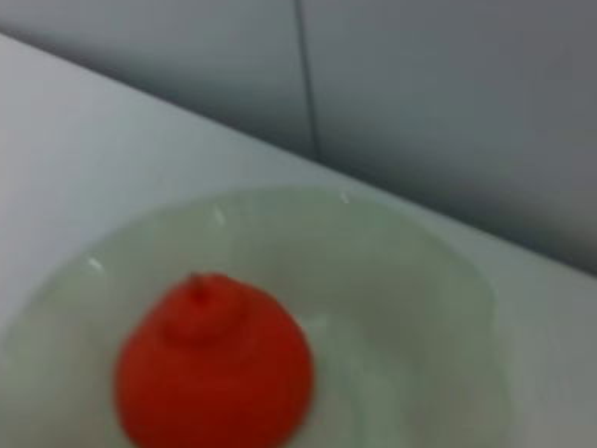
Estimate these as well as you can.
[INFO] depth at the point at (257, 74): 59 cm.
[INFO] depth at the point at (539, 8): 43 cm.
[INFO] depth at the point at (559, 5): 42 cm.
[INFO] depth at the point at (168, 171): 56 cm.
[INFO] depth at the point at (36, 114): 62 cm.
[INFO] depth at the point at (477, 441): 40 cm.
